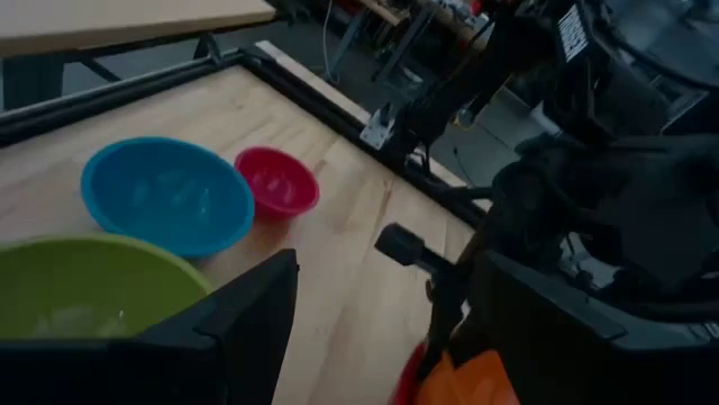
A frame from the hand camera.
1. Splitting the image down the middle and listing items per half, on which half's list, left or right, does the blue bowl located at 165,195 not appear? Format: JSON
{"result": "right"}
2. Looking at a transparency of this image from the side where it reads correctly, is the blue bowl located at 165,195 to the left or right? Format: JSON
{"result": "left"}
